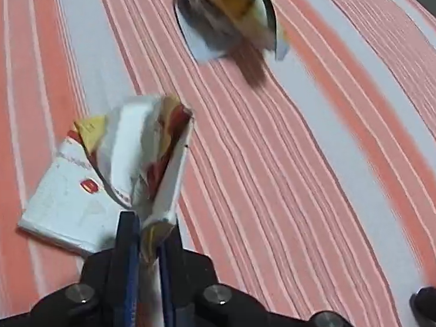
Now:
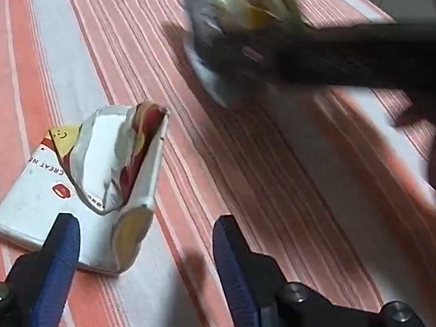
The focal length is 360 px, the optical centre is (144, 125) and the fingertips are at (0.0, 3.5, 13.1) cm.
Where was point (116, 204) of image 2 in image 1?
[143, 199]
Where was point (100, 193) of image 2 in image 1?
[127, 188]
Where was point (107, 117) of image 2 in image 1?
[134, 108]
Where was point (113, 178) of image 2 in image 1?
[140, 173]
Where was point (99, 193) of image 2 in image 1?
[126, 188]
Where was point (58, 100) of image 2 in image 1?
[84, 90]
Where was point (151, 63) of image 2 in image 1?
[178, 48]
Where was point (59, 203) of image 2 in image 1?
[88, 198]
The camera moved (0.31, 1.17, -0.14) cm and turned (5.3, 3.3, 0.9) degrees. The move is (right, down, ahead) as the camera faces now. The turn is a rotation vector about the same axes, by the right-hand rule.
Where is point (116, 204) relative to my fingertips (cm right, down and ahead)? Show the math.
In image 1: (143, 199)
Lens distortion: small
Corrected for the turn = (143, 199) rotated by (-5.3, -3.3, -0.9) degrees = (123, 235)
Parallax in y = 235 - 204 = 31 px
Pixels from centre = 235 - 125 = 110 px
Depth = (focal length · move down - pixels from centre · move ahead) / parallax = (360 · 1.17 - 110 · (-0.14)) / 31 = (421.2 - (-15.4)) / 31 = 436.6 / 31 = 14.1 cm
Right of the camera = (x - centre x) · depth / focal length = (116 - 144) · 14.1 / 360 = -1.1 cm
Down from the camera = (y - centre y) · depth / focal length = (204 - 125) · 14.1 / 360 = 3.1 cm
From the fingertips = (right, down, depth) - fingertips = (-1.1, 3.1, 14.1) - (0.0, 3.5, 13.1) = (-1.1, -0.4, 1.0) cm
Would closing now pinch that exact spot? maybe
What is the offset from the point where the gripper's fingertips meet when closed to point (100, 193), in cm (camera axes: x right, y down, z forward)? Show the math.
In image 1: (127, 188)
Lens distortion: small
Corrected for the turn = (127, 188) rotated by (-5.3, -3.3, -0.9) degrees = (107, 224)
Parallax in y = 224 - 193 = 31 px
Pixels from centre = 224 - 125 = 99 px
Depth = (focal length · move down - pixels from centre · move ahead) / parallax = (360 · 1.17 - 99 · (-0.14)) / 31 = (421.2 - (-13.86)) / 31 = 435.06 / 31 = 14.0 cm
Right of the camera = (x - centre x) · depth / focal length = (100 - 144) · 14.0 / 360 = -1.7 cm
Down from the camera = (y - centre y) · depth / focal length = (193 - 125) · 14.0 / 360 = 2.6 cm
From the fingertips = (right, down, depth) - fingertips = (-1.7, 2.6, 14.0) - (0.0, 3.5, 13.1) = (-1.7, -0.9, 0.9) cm
Would closing now pinch that exact spot? maybe
